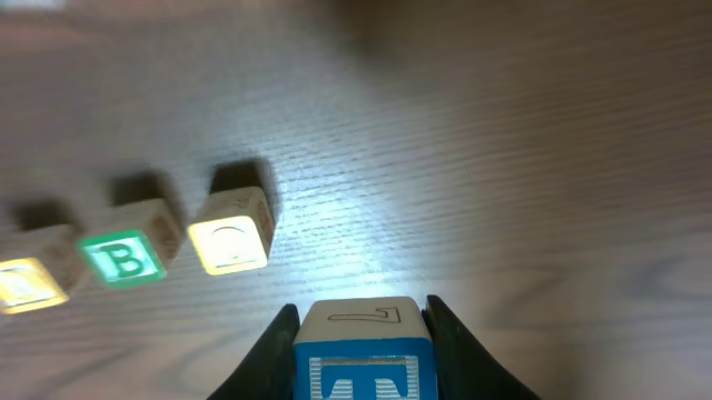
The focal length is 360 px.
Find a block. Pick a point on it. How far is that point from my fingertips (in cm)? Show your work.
Where the fingertips would meet: pixel (351, 330), depth ≈ 9.5 cm
Block: pixel (364, 351), depth ≈ 7.2 cm
Forward = object depth − fingertip depth = 7.2 − 9.5 = -2.3 cm
Right of the fingertips ≈ 0.3 cm
Down from the fingertips ≈ -0.4 cm
Straight-line distance = √(forward² + right² + down²) = √((-2.3)² + 0.3² + (-0.4)²) = 2.4 cm
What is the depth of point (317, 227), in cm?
20.1
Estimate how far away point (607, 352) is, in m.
0.268
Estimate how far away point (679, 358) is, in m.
0.275
